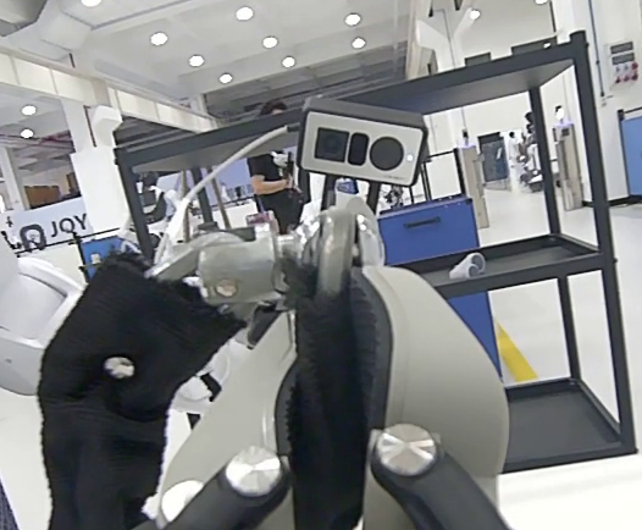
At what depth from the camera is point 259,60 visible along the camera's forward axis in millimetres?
6470

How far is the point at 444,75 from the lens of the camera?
92.4 cm

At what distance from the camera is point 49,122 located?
5859 mm

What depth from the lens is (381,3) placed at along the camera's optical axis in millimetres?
6328

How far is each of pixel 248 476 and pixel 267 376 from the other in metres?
0.029

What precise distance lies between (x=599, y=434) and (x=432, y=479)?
1.127 metres

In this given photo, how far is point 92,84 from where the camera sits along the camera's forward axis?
615.8cm

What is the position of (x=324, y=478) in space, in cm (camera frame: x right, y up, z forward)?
(0.0, -4.4, 11.8)

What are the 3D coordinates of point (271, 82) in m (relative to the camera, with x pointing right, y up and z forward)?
(-0.566, 1.951, 6.526)

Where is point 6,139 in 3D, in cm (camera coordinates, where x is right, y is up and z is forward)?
(-291.8, 114.7, 562.4)

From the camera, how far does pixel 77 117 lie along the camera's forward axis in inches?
228.89

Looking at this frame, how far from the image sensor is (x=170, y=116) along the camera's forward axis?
6.431m

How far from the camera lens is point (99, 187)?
4429 mm

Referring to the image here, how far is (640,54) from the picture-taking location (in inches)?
160.18
